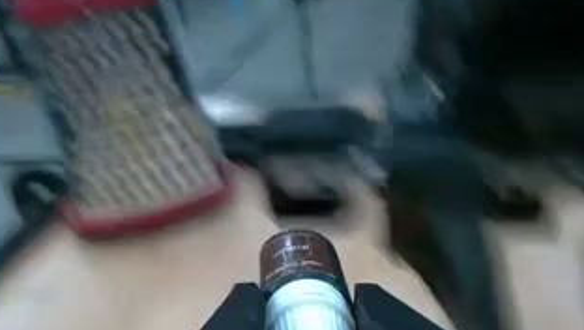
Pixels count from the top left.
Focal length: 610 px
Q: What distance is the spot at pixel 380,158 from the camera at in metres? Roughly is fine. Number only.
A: 0.18
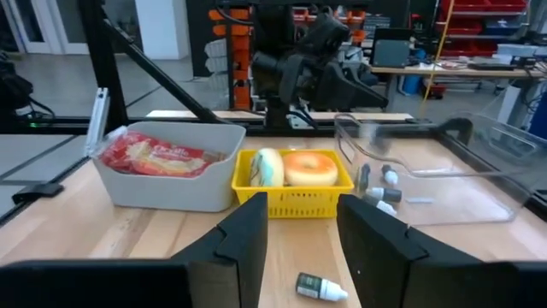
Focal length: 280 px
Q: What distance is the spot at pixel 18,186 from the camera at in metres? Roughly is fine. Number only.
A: 1.90
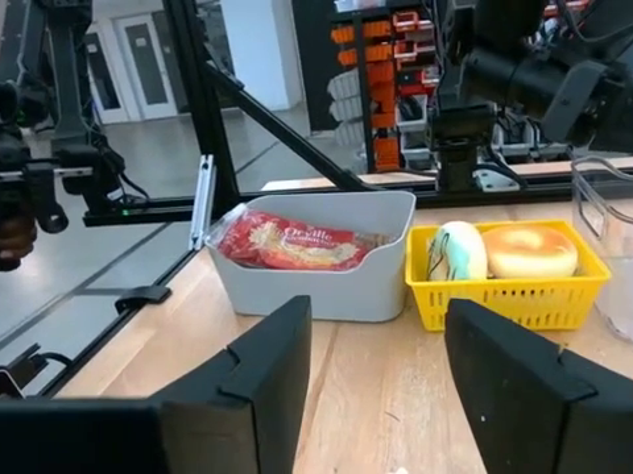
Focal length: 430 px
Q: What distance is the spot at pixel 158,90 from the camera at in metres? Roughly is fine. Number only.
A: 4.95
